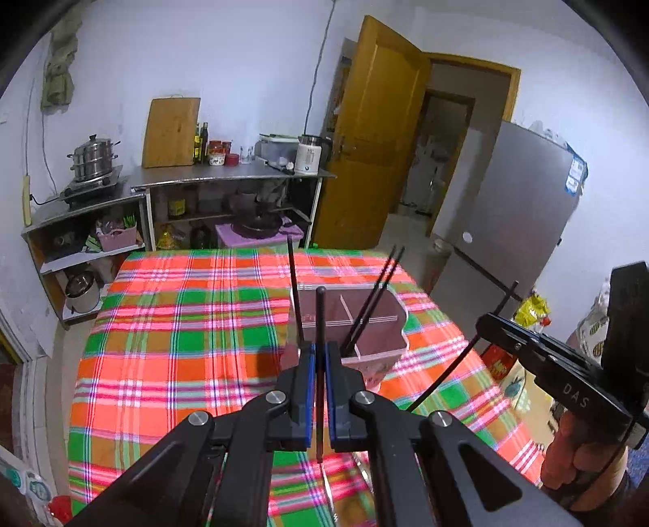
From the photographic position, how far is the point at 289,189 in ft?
5.788

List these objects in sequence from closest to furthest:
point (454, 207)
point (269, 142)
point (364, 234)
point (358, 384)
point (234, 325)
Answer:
point (358, 384) → point (234, 325) → point (269, 142) → point (364, 234) → point (454, 207)

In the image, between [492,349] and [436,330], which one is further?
[492,349]

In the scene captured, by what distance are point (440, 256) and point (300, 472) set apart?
2.838m

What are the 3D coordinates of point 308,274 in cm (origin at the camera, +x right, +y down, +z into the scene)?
(-3.2, -2.1, 58.2)

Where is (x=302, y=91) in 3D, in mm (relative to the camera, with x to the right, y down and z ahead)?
(-137, -1361, 1382)

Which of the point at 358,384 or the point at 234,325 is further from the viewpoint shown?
the point at 234,325

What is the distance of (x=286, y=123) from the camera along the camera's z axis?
4.892 ft

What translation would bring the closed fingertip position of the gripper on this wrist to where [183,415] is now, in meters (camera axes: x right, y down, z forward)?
(-0.181, 0.138, 0.127)

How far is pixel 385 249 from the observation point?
243.0 centimetres

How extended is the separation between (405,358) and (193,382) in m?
0.359

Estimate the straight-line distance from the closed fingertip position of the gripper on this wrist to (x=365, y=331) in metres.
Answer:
0.200

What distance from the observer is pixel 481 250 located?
1073 millimetres

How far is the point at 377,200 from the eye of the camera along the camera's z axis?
2.019m

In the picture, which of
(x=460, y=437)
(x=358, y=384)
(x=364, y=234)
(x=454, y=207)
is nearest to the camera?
(x=460, y=437)

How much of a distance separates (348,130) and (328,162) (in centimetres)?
26.5

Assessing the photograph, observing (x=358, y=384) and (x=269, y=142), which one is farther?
(x=269, y=142)

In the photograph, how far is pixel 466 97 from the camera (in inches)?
77.81

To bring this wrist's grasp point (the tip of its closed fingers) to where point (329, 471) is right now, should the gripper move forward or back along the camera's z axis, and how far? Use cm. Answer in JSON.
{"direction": "forward", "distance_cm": 11.9}

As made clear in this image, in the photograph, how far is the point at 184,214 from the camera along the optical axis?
1355 millimetres

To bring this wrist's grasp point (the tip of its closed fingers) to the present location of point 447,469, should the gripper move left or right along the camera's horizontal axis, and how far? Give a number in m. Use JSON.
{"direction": "right", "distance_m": 0.033}

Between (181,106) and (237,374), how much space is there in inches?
59.33

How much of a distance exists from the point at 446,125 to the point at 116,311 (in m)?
3.906

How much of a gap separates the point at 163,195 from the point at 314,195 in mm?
956

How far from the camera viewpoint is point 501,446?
27.9cm

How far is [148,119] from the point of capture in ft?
3.083

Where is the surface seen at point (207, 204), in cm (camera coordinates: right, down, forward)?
(-73.4, -50.3, 142.3)
